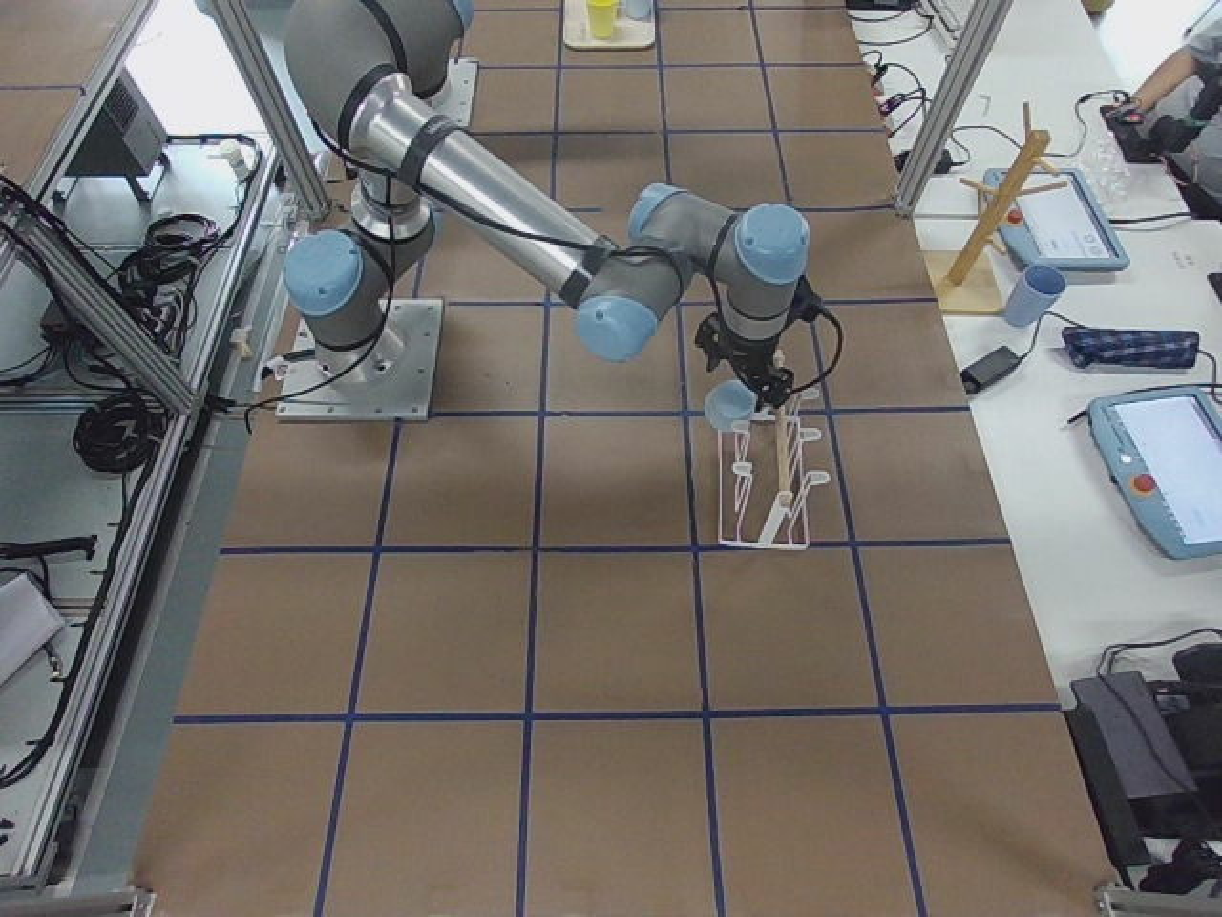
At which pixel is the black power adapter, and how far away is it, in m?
(1005, 358), 1.303 m
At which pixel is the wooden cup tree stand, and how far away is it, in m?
(976, 281), 1.400 m
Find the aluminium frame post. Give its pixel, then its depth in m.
(980, 37), 1.100 m
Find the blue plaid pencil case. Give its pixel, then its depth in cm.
(1091, 348), 130.2 cm
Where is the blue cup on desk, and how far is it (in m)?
(1037, 287), 1.296 m
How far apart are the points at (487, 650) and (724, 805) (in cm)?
37.1
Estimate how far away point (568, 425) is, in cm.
117.1
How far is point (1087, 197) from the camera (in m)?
1.497
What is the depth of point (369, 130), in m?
0.685
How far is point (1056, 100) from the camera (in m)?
1.711
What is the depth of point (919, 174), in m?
1.322
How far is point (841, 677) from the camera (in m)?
0.967
